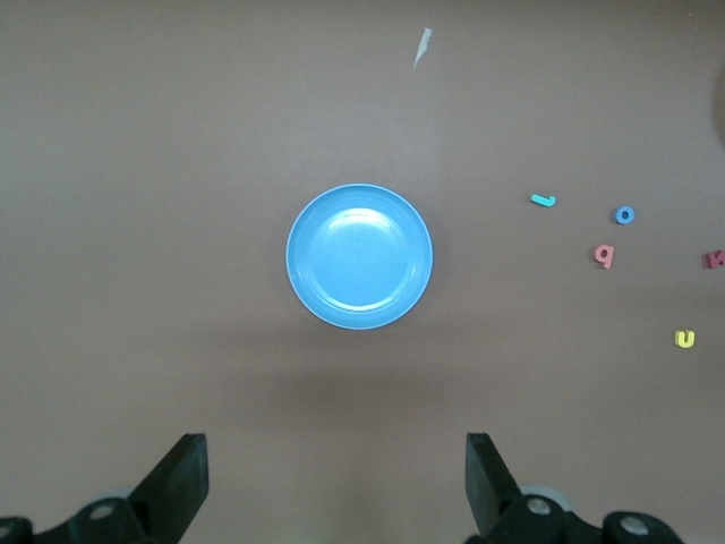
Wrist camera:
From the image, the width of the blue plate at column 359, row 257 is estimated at 20 centimeters.
